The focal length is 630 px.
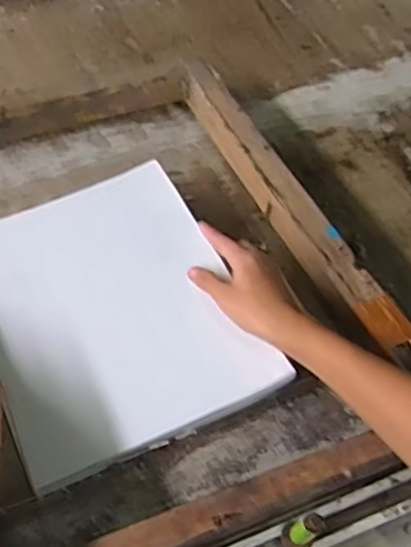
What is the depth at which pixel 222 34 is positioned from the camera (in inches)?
34.79

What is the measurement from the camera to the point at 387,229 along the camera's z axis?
69.8cm

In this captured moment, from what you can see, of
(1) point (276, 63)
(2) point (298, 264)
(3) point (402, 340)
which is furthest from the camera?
(1) point (276, 63)

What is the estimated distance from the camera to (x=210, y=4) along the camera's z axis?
91.9 cm

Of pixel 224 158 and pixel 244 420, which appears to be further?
pixel 224 158

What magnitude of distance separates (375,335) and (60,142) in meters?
0.403

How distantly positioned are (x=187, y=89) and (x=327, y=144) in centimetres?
17.4

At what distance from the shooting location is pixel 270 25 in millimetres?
915

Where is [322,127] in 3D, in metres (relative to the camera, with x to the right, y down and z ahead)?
(0.133, -0.169, 0.788)

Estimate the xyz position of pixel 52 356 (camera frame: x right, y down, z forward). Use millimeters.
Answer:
(-132, 73, 533)

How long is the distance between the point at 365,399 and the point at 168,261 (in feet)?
0.719

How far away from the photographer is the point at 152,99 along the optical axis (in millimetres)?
746

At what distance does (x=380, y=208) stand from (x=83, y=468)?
0.424 meters

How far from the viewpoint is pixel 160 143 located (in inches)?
29.10

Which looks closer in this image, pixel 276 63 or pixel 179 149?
pixel 179 149

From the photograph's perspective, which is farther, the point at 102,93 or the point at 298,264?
the point at 102,93

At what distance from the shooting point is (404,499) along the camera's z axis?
0.494 m

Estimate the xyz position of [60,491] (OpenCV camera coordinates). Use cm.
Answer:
(-11.3, 17.0, 47.2)

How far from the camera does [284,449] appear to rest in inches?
20.97

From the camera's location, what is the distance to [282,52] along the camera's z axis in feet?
2.891

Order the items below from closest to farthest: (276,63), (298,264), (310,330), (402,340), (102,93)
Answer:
(310,330) → (402,340) → (298,264) → (102,93) → (276,63)

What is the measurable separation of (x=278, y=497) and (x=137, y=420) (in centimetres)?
12.8
